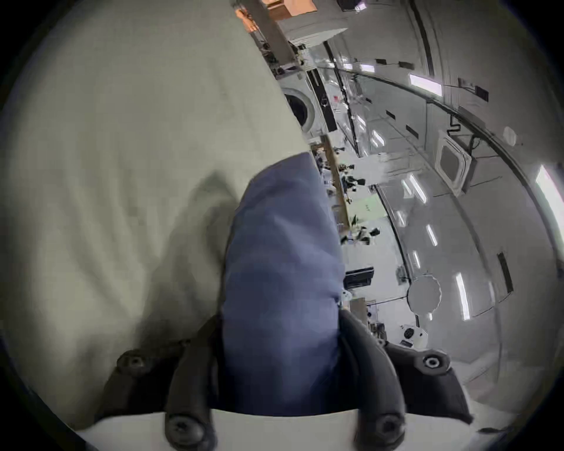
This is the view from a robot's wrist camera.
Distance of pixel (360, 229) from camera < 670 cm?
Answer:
yes
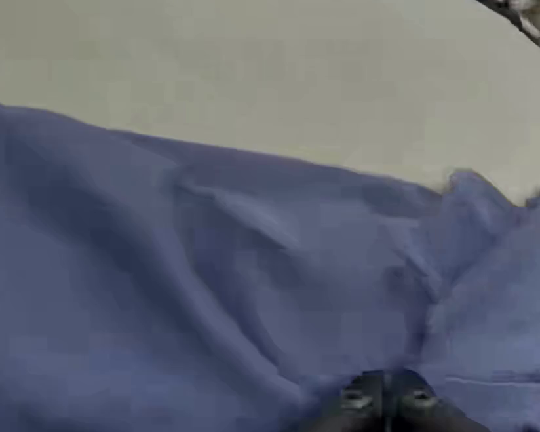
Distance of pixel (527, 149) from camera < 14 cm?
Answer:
no
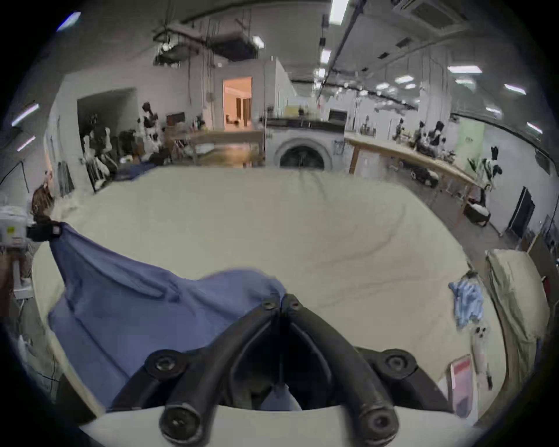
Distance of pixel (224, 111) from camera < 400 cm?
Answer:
no
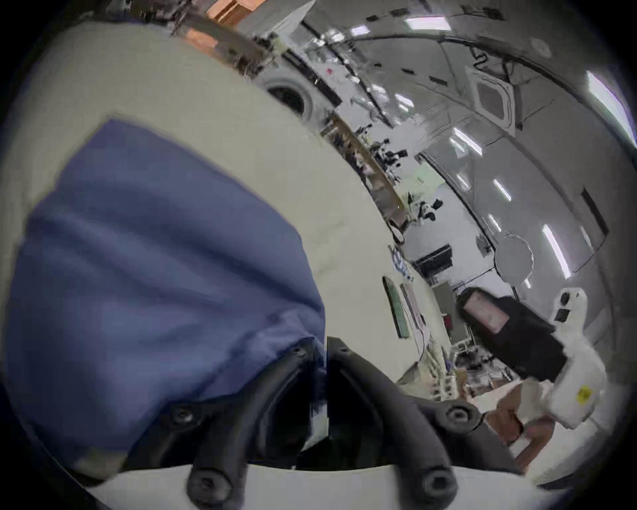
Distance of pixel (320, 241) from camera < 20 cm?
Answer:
no
